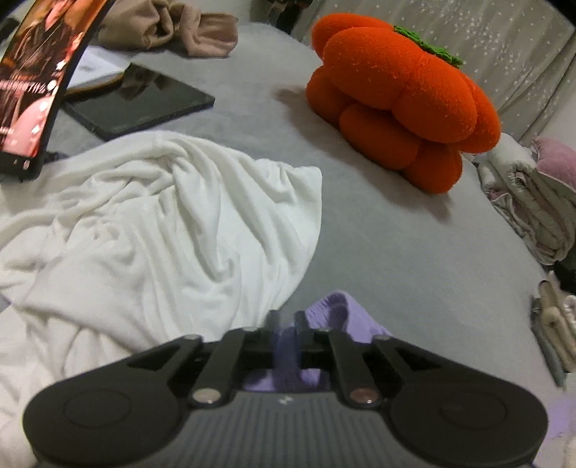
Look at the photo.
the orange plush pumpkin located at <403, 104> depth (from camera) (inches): 11
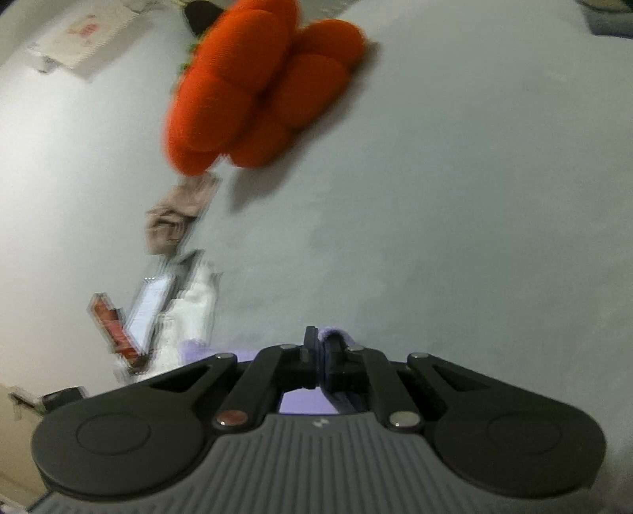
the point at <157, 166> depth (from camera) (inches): 62
